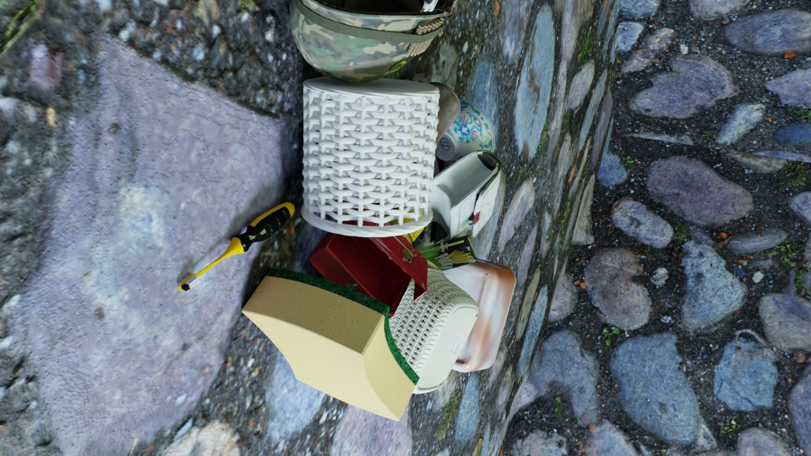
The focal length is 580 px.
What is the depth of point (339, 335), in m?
0.81
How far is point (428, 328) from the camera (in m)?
1.07
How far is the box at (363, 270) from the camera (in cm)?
91.1
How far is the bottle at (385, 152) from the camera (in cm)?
100.6
